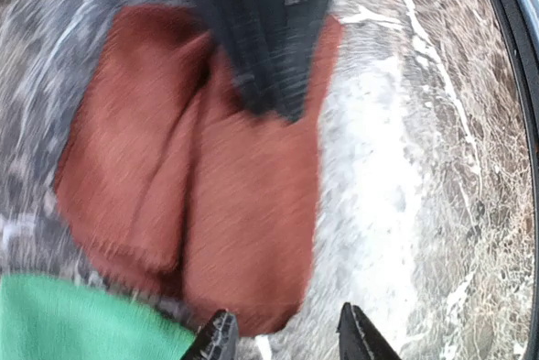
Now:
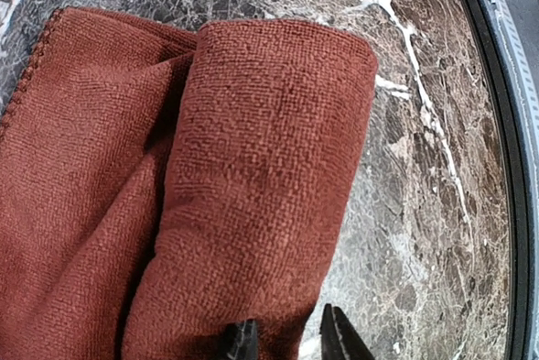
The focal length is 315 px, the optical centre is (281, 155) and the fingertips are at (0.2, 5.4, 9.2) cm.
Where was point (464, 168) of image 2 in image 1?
[466, 92]
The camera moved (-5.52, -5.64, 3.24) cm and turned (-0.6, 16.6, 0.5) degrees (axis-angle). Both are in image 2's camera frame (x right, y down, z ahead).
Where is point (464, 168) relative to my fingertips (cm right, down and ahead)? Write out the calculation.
In image 1: (466, 92)
Lens distortion: significant, but it mostly cancels in the depth
Without the rotation = (466, 92) rotated by (0.6, -16.6, -0.5) degrees = (358, 95)
Disparity in x = 358 - 464 = -106 px
Pixels from centre = 358 - 281 = 77 px
Depth = (focal length × move right - pixels from centre × move ahead) / disparity = (315 × (-5.52) - 77 × 3.24) / (-106) = (-1738.8 - 249.48) / (-106) = -1988.28 / (-106) = 18.8 cm
Right of the camera ≈ 12.4 cm
Down from the camera ≈ 0.9 cm
Offset = (right, down, depth) - fingertips = (12.4, 0.9, 18.8) - (0.2, 5.4, 9.2) = (12.2, -4.5, 9.6) cm
Would closing now pinch that exact spot? no
